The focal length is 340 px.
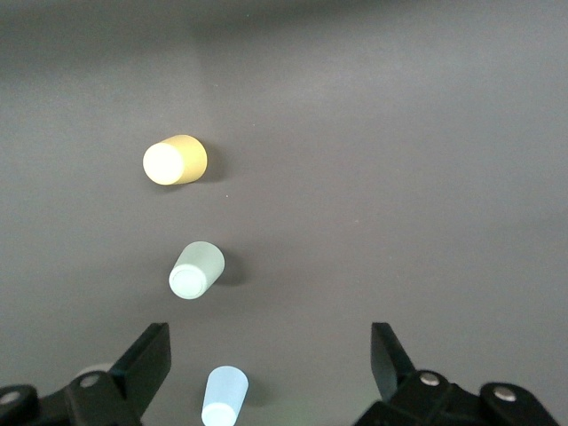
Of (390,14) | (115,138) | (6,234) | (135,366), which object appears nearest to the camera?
(135,366)

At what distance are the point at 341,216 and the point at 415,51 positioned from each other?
0.27m

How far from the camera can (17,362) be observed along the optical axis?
634mm

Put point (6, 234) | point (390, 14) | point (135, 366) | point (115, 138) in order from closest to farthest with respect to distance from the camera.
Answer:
point (135, 366), point (390, 14), point (115, 138), point (6, 234)

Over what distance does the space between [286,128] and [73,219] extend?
0.39m

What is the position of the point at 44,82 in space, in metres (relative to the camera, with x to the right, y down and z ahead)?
(-0.370, -0.201, 0.521)

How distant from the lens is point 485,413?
0.309ft

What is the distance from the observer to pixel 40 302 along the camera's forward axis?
60.6cm

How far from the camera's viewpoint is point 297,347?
624 millimetres

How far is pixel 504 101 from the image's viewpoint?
52.3 centimetres

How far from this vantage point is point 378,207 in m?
0.56

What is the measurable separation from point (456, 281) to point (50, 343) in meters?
0.74

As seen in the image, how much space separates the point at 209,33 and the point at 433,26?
32.9cm

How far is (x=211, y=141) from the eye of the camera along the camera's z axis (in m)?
0.54

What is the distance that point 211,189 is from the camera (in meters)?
0.56

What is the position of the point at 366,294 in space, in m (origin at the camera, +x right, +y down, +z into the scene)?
(0.139, 0.139, 0.599)

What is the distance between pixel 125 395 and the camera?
0.12m

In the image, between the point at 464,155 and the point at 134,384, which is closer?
the point at 134,384

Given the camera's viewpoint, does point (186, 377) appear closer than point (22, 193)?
No

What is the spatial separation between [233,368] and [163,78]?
0.51 m

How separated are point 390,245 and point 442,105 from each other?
0.24 m

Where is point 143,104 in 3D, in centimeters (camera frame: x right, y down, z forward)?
(-22.1, -17.0, 52.7)

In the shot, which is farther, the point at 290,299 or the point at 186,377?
the point at 186,377
